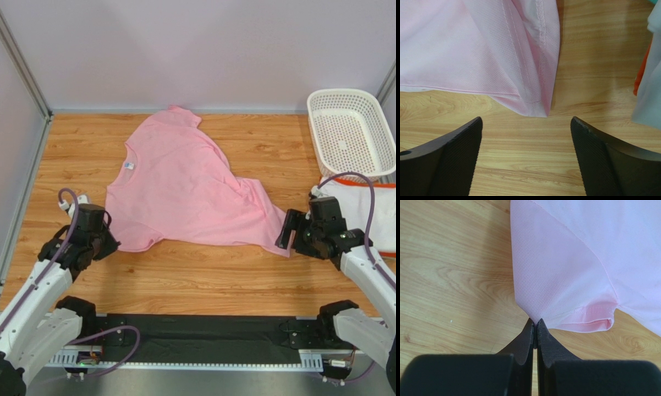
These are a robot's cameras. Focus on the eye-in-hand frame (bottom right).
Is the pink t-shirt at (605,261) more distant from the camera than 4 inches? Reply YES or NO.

YES

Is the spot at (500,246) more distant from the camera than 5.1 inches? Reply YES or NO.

YES

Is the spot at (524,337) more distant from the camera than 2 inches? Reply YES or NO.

YES

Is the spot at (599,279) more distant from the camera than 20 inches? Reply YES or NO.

NO

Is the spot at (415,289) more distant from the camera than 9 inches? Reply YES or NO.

NO

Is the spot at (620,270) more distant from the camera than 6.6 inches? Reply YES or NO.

YES

